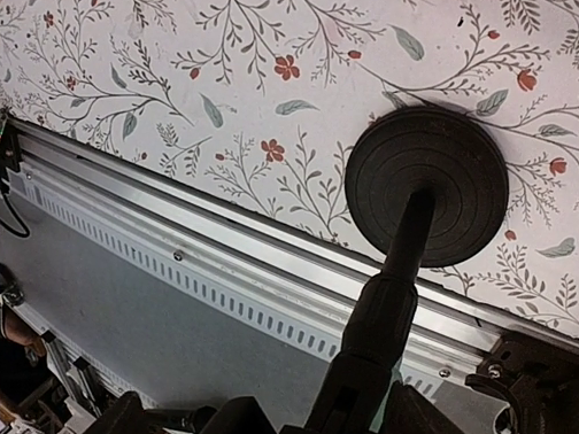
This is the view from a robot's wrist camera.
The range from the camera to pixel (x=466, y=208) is 22.6 cm.
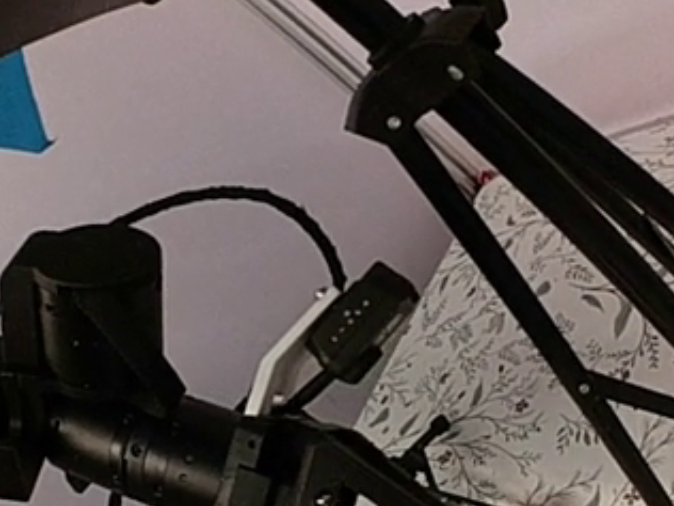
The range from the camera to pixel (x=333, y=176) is 93.7 cm.
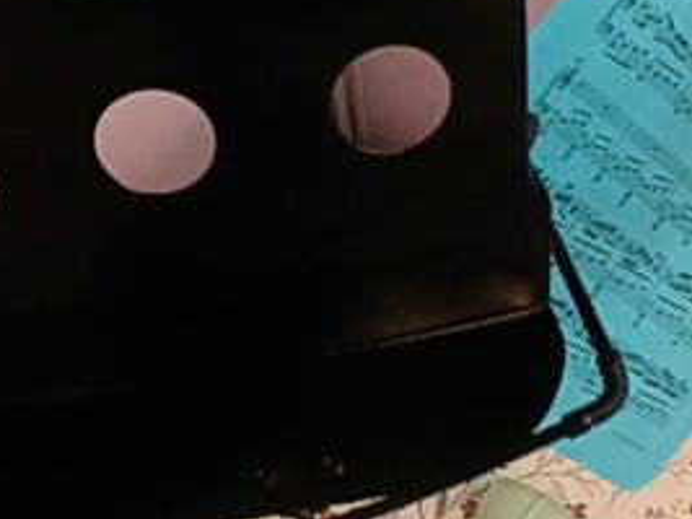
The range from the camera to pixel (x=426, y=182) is 16.7 cm.
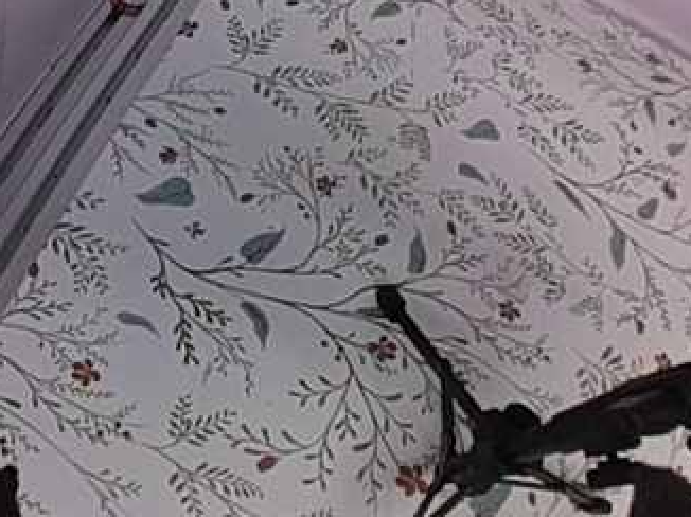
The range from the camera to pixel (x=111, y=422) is 34.3 cm.
